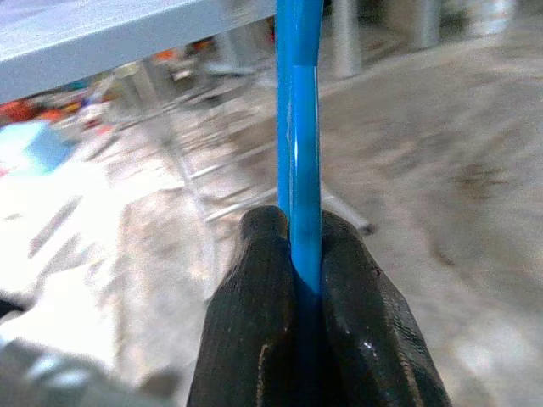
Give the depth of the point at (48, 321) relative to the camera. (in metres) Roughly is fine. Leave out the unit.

1.00

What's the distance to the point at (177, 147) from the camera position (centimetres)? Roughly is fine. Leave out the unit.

90

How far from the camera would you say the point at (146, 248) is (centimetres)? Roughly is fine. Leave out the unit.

112

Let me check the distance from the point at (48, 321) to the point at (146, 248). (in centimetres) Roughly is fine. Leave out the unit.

34

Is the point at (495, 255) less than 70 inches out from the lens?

Yes

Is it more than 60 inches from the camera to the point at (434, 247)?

No

